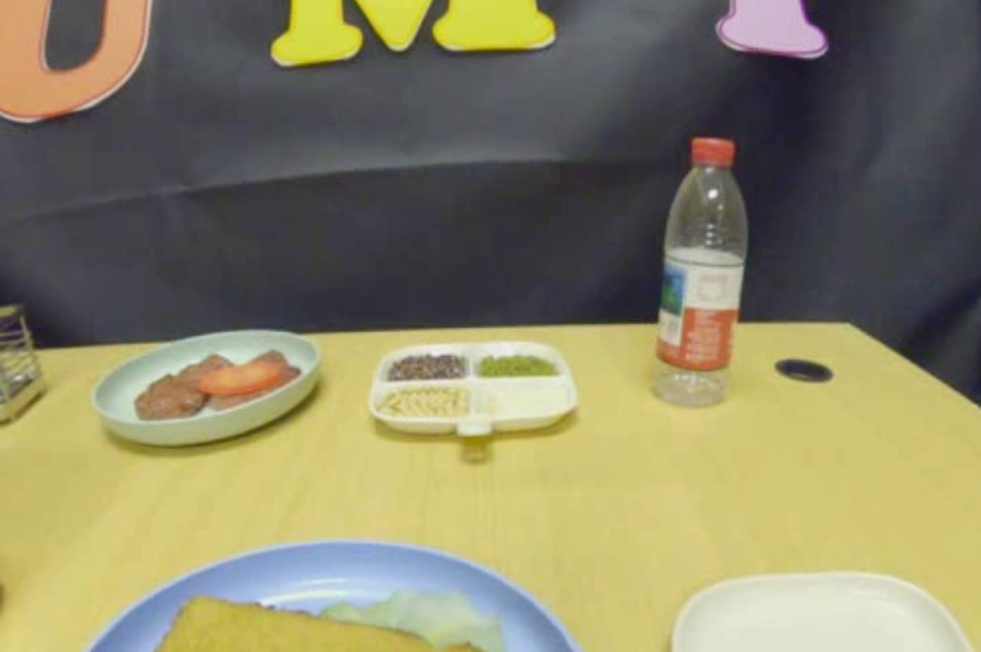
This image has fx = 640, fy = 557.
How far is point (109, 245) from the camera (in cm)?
71.3
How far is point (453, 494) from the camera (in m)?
0.39
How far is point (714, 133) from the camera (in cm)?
72.2
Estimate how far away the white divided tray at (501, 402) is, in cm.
51.7
